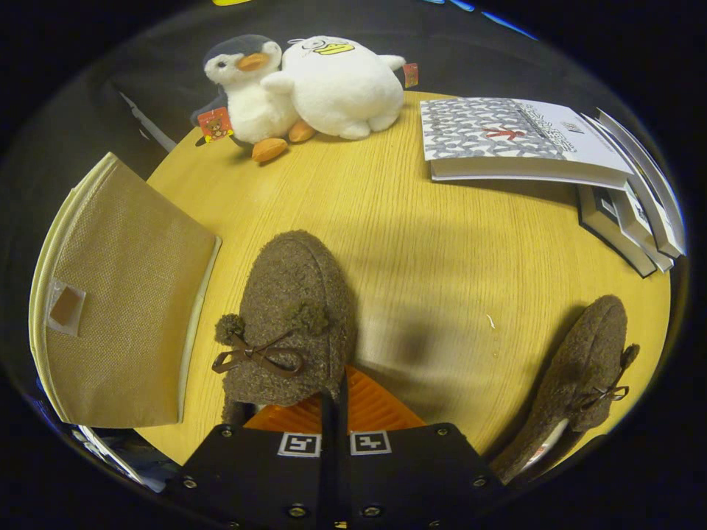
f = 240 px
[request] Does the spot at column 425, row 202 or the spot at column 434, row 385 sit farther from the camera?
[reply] The spot at column 425, row 202.
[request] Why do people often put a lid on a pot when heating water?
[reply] A lid keeps the heat in, so the water boils faster.
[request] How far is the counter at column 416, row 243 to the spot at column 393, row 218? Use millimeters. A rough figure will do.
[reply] Roughly 37 millimeters.
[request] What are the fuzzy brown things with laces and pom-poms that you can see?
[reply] They are a pair of slippers or moccasin-style shoes.
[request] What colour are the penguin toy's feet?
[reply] The penguin toy's feet are orange.
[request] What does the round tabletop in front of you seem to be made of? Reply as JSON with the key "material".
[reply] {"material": "wood"}
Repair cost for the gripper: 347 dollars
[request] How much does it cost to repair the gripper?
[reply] Repairing the gripper costs 347 dollars.
